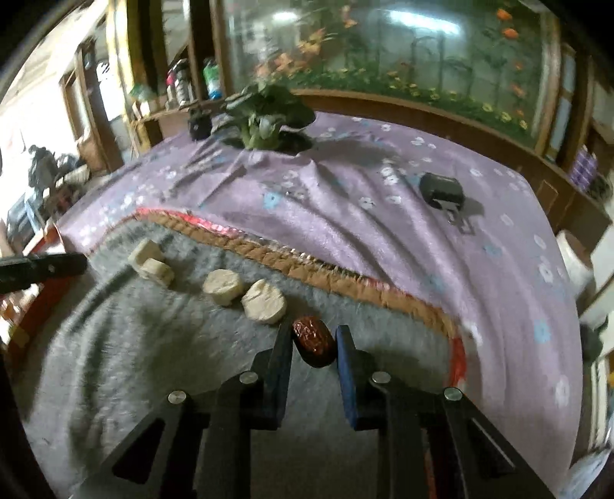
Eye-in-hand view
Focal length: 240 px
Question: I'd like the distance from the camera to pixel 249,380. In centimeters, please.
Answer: About 7.3cm.

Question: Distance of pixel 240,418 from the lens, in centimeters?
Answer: About 5.6cm.

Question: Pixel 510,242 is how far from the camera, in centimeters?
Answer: About 19.8cm.

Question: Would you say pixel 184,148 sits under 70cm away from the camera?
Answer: Yes.

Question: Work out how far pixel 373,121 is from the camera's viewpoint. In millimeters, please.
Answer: About 447mm.

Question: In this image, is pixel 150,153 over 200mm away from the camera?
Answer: Yes.

